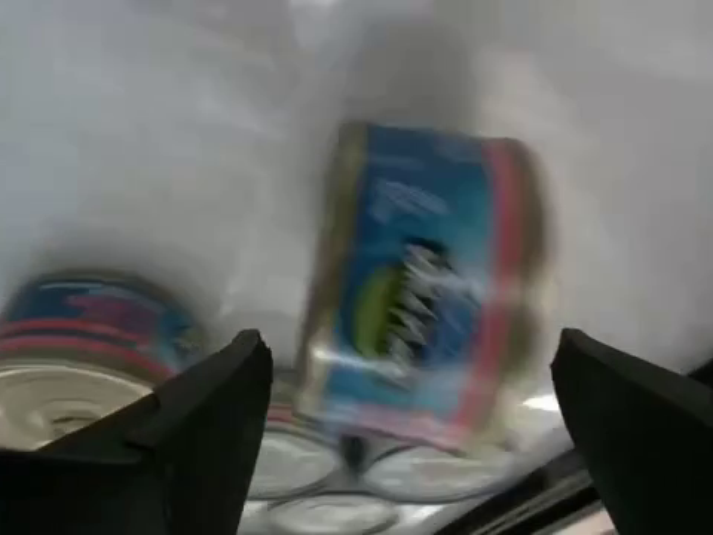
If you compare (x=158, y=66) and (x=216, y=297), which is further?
(x=216, y=297)

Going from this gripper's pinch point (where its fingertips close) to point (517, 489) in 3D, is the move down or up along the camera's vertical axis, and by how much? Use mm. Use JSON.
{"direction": "down", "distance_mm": 138}

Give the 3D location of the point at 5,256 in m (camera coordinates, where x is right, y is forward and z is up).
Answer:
(-0.125, 0.172, 0.004)

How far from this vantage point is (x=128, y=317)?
6.85 inches

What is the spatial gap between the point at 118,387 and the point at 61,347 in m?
0.02

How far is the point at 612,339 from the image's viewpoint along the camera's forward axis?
0.24 m

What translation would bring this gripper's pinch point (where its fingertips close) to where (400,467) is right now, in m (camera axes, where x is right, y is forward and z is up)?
(0.011, 0.147, -0.087)

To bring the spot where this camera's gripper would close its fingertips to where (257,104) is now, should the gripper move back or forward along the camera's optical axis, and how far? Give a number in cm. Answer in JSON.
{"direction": "forward", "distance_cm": 2.9}

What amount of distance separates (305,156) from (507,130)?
0.209ft

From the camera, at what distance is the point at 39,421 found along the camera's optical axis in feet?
0.56

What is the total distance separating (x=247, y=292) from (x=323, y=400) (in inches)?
4.00

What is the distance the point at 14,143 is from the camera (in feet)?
0.47

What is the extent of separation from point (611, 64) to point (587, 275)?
93 millimetres

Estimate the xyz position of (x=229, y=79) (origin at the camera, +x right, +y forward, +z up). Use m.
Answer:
(-0.035, 0.133, 0.052)

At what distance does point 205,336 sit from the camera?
0.21 m

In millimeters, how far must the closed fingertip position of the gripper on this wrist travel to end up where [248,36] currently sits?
91

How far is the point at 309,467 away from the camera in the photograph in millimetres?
246

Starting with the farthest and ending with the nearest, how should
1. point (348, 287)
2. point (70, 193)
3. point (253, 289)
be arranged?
point (253, 289)
point (70, 193)
point (348, 287)

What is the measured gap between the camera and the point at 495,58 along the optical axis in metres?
0.13

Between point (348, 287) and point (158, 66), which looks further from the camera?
point (158, 66)

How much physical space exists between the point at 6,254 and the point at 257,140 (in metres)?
0.10

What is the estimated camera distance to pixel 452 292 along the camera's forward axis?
0.10 metres

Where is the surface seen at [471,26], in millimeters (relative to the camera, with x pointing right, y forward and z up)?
(30, 126, 64)

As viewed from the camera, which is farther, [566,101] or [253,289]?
[253,289]

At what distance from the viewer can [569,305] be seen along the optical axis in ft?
0.70

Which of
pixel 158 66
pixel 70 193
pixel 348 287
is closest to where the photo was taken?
pixel 348 287

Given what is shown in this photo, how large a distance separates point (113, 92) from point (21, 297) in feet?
0.28
